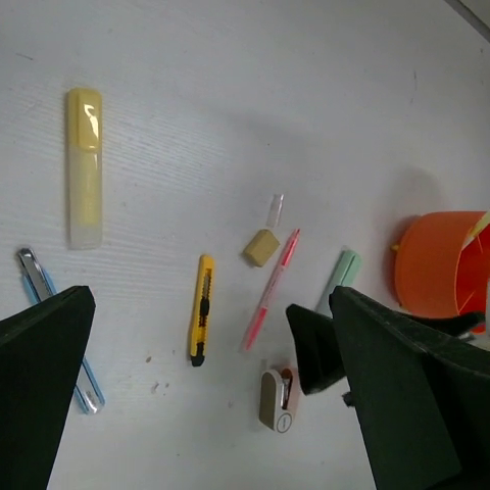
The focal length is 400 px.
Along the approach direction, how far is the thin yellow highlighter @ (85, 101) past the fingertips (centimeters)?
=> roughly 18.5 centimeters
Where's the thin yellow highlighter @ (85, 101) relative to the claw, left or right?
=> left
